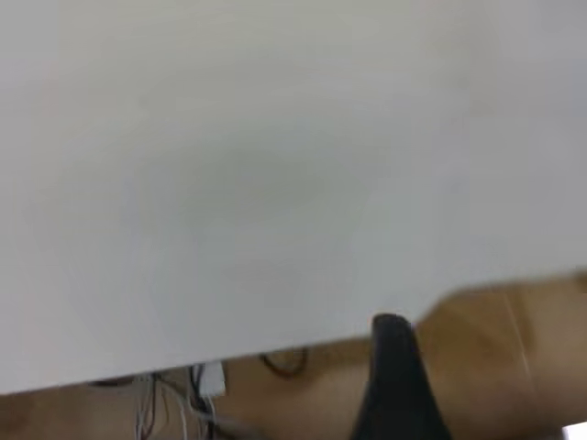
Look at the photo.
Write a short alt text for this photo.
A blurry view of a plain white surface with a brown area, some cables and a dark object along the bottom.
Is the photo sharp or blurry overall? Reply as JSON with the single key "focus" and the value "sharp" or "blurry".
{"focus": "blurry"}
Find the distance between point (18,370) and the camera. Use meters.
0.462
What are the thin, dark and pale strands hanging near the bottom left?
They look like electrical cables or cords.
